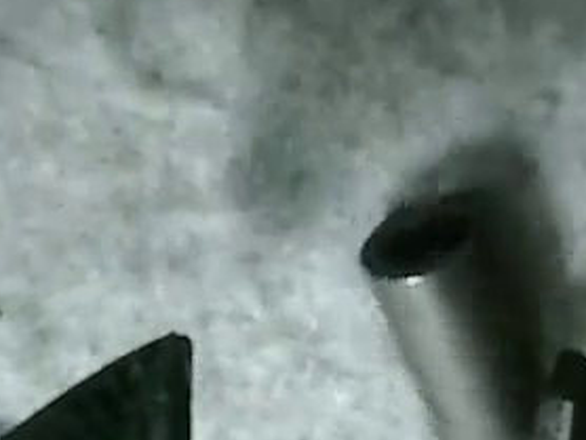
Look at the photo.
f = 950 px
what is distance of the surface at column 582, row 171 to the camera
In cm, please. 11.6
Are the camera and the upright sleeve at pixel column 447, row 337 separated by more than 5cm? yes
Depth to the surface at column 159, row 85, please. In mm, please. 116
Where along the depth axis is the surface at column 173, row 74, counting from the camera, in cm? 11.5
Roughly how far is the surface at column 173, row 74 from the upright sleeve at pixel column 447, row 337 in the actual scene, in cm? 4.9
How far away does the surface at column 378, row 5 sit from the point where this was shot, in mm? 109
